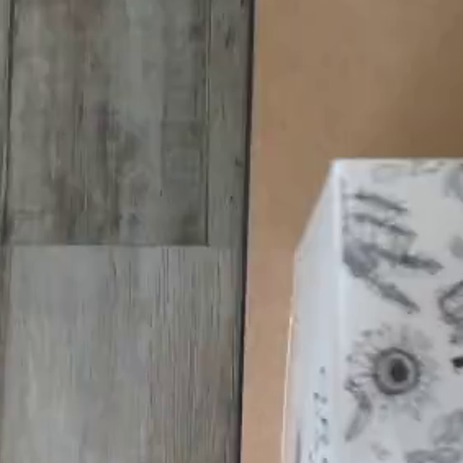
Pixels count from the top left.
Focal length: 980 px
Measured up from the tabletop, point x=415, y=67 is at 0.0cm.
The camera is 34.6cm above the tabletop.
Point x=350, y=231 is 18.1cm above the tabletop.
